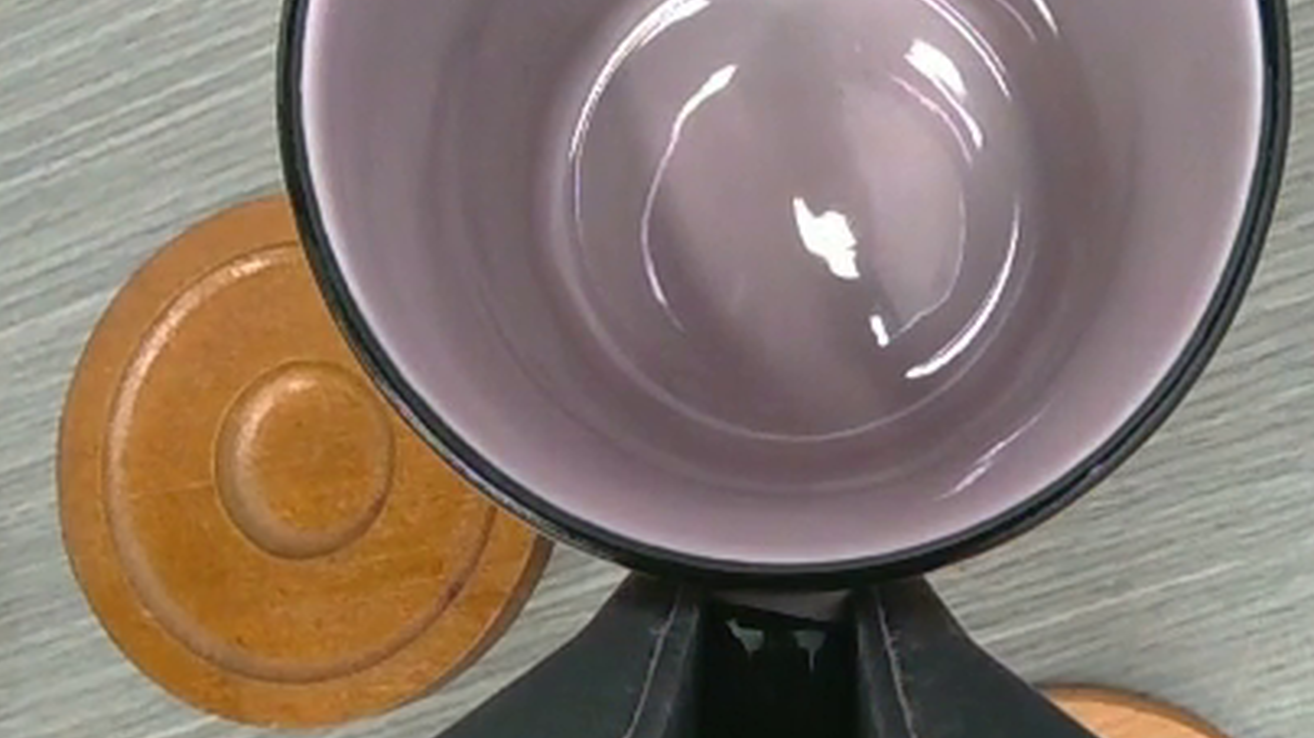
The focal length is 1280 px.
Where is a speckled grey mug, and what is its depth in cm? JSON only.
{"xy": [785, 47], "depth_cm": 14.5}
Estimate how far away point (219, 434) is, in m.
0.262
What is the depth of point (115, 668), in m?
0.270
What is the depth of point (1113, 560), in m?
0.237
